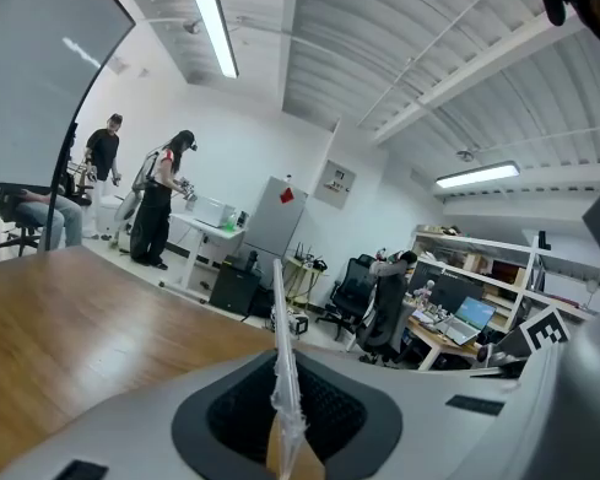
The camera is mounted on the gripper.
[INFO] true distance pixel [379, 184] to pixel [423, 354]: 2.57 m
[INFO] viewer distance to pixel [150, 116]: 2.28 m
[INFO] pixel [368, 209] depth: 2.89 m
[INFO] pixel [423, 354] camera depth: 1.39 m
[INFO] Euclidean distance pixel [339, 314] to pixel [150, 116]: 4.67 m
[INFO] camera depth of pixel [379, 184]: 3.02 m
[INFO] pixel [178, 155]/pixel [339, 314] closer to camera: pixel [178, 155]
